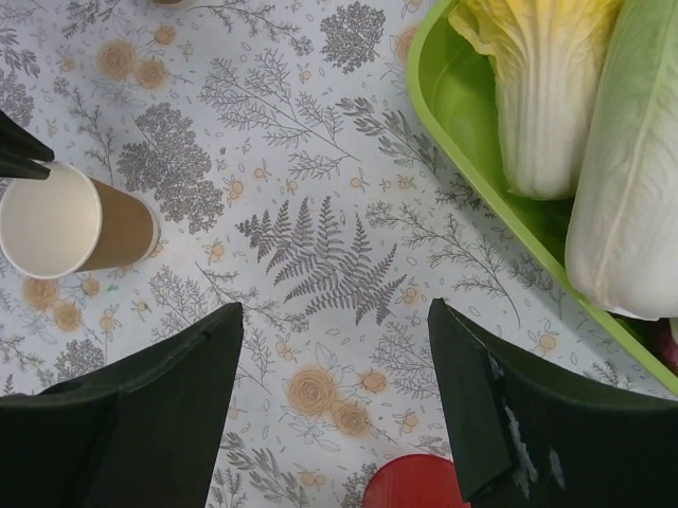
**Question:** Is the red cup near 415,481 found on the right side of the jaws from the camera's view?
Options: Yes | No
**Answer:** Yes

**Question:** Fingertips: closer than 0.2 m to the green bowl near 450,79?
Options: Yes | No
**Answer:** No

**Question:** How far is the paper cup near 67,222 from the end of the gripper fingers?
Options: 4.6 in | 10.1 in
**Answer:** 10.1 in

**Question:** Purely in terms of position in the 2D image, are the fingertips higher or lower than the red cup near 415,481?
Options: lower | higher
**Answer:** higher

